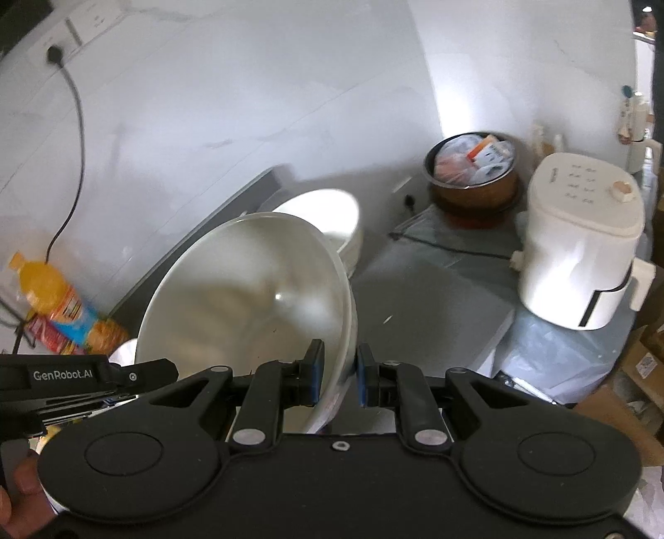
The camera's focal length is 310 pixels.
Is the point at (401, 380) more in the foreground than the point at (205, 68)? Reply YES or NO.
YES.

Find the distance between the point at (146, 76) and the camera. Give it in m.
0.364m.

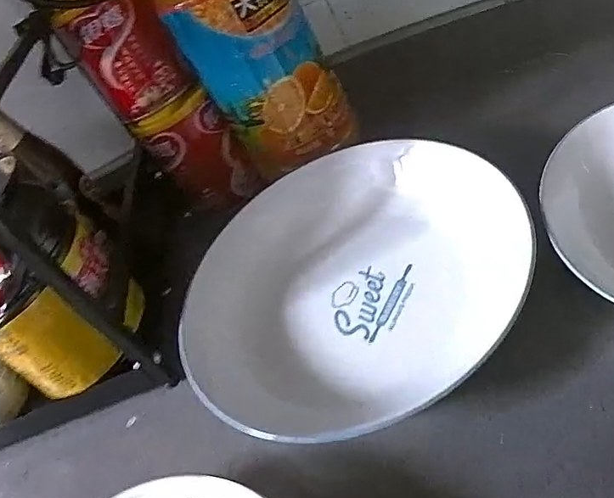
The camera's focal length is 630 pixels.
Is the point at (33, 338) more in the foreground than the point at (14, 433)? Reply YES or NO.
YES.

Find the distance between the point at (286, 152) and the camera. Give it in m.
0.434m.

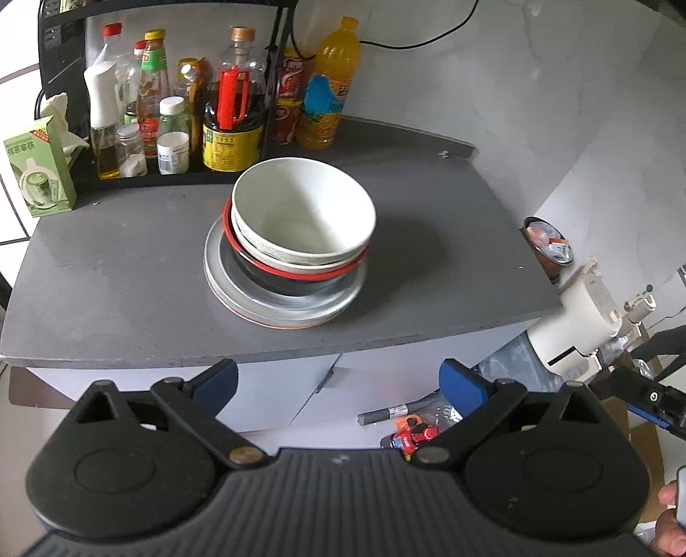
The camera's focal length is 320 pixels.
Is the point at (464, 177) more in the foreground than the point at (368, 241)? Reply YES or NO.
NO.

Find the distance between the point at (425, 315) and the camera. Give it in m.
0.454m.

